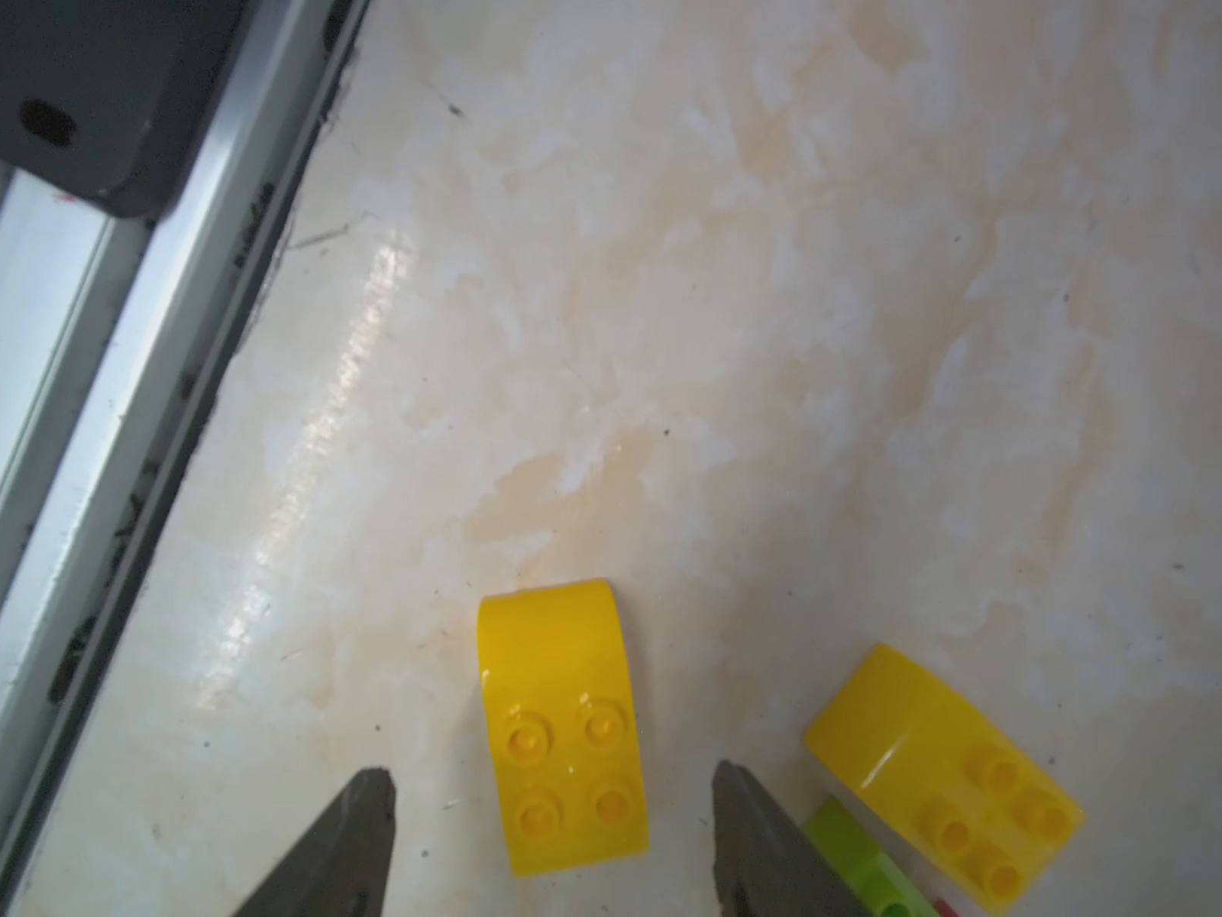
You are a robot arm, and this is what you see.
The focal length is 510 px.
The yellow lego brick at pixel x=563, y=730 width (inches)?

Roughly 1.2 in.

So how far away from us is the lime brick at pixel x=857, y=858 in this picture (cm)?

The depth is 12.0 cm.

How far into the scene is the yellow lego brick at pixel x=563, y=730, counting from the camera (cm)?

10.6 cm or so.

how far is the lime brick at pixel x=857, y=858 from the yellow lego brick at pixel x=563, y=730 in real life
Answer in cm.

Looks like 7.8 cm.

